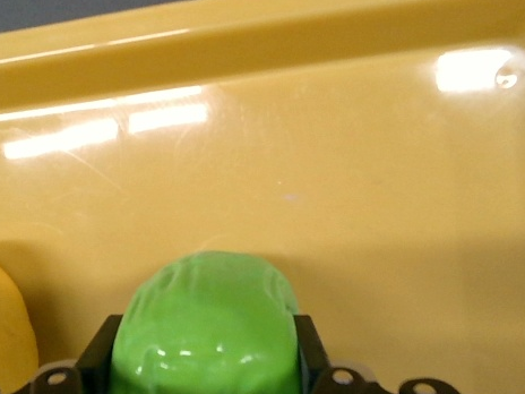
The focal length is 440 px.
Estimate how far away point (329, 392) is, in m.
0.106
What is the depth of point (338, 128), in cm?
17.9
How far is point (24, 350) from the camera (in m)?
0.172
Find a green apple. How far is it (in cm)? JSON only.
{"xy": [204, 350], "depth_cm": 11.7}
